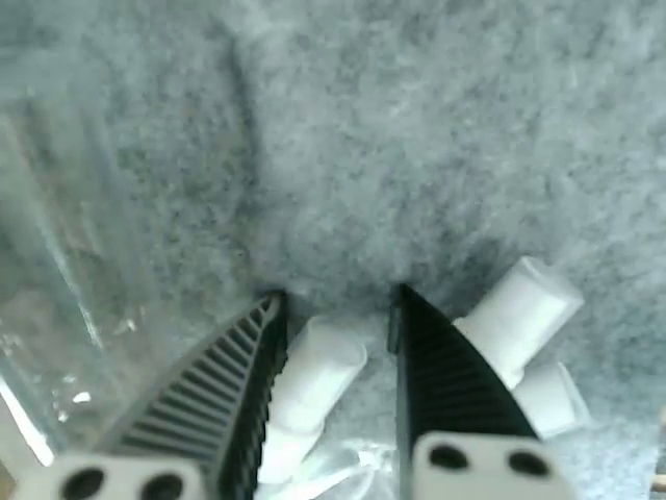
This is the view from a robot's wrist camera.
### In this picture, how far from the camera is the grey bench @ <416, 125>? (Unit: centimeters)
Approx. 10.7 cm.

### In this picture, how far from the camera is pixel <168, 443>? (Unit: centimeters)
Approx. 8.3 cm.

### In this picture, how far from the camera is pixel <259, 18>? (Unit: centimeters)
Approx. 9.1 cm.

